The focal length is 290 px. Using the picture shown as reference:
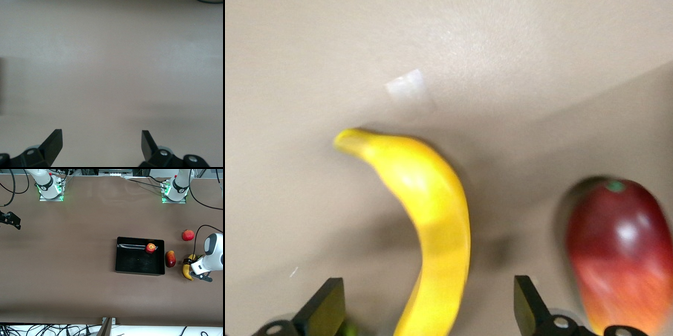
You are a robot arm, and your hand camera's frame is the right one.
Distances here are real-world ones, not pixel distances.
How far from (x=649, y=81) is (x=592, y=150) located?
0.182 feet

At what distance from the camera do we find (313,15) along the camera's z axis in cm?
17.3

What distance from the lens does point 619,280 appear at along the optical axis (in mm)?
164

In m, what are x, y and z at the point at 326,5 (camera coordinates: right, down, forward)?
(-0.072, -0.096, 0.172)

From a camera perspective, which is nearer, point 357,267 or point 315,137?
point 315,137

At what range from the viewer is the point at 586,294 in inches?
7.20

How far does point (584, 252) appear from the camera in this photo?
0.565ft

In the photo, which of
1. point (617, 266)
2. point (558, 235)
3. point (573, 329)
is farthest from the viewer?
point (558, 235)

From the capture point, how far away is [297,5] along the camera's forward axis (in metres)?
0.171

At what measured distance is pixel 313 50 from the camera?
6.99 inches

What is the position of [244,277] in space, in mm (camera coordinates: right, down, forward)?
(-156, 84, 216)

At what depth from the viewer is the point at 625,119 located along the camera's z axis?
0.192 metres

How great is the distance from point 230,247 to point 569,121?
0.258 m

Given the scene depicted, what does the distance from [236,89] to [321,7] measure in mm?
76

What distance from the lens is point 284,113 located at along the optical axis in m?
0.187

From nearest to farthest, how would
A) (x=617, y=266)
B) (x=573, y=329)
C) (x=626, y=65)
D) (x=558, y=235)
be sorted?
(x=573, y=329) → (x=617, y=266) → (x=626, y=65) → (x=558, y=235)

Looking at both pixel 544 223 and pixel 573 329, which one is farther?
pixel 544 223

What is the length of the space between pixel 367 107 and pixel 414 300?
0.130 meters

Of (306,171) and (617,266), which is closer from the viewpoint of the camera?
(617,266)

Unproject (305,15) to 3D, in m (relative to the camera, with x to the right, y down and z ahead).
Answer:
(-0.086, -0.091, 0.173)

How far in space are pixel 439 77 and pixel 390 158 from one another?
0.060 m

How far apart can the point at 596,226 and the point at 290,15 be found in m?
0.221

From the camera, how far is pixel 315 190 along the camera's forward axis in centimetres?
20.0
